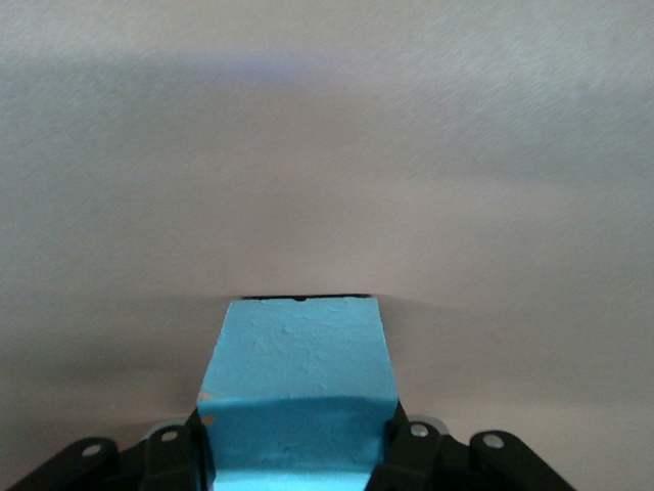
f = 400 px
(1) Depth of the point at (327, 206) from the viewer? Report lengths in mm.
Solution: 156 millimetres.
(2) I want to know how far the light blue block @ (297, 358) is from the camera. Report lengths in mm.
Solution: 134 millimetres.
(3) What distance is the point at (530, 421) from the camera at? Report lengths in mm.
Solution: 197 millimetres.
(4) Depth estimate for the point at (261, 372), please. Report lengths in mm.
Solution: 128 millimetres.
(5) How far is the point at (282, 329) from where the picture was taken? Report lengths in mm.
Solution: 149 millimetres.
